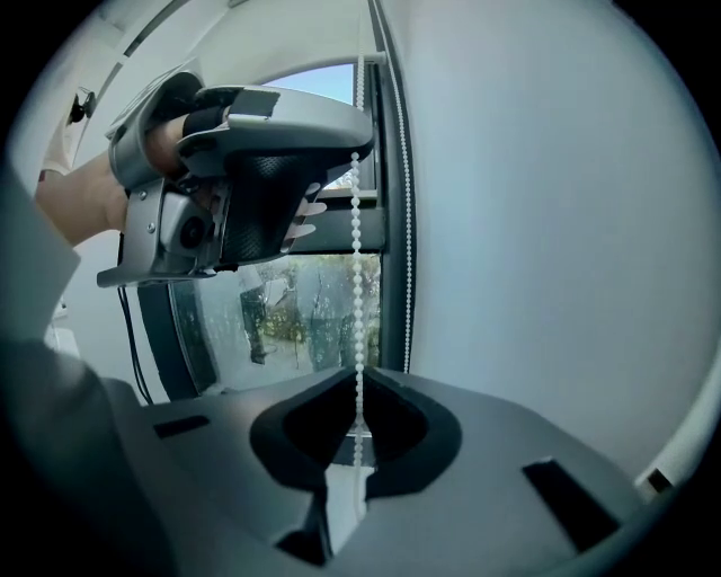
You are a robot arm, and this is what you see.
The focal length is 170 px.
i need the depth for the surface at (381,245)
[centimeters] 26.7
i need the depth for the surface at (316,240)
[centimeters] 27.2
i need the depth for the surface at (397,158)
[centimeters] 19.5
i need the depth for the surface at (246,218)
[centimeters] 8.8
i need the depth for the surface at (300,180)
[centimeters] 8.7
